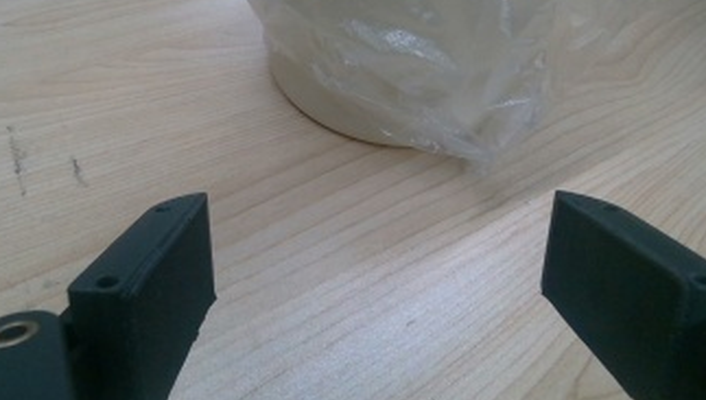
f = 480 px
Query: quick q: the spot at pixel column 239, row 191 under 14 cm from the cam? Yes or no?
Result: No
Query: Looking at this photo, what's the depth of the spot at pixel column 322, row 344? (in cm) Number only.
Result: 15.9
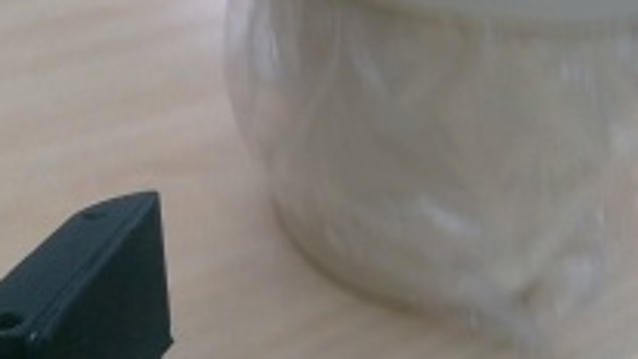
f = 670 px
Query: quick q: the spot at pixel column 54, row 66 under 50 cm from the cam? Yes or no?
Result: Yes
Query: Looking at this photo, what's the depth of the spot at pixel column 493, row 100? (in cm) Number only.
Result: 17.0
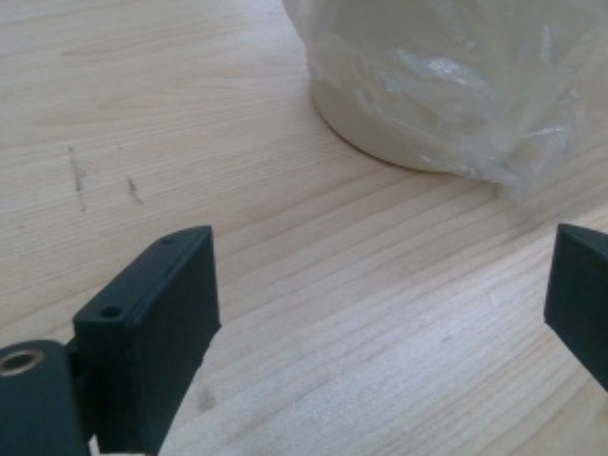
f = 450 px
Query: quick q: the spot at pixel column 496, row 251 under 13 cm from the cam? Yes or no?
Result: No
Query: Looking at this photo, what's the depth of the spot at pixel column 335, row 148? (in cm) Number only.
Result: 22.0
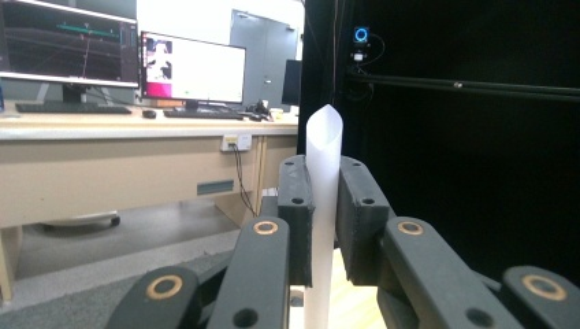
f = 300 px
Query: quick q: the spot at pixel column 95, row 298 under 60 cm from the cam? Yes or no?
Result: No
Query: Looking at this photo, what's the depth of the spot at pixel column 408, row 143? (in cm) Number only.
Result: 135.9
